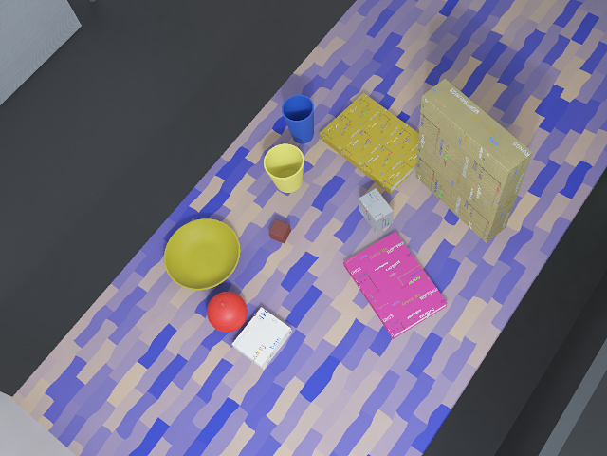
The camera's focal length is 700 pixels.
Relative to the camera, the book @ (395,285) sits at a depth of 1.3 meters.
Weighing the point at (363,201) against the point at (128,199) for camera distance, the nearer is the point at (363,201).
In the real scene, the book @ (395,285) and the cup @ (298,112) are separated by 0.4 meters, point to point.
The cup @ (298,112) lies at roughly 1.5 meters from the camera.
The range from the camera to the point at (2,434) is 1.0 meters.
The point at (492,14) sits 1.6 meters from the camera.
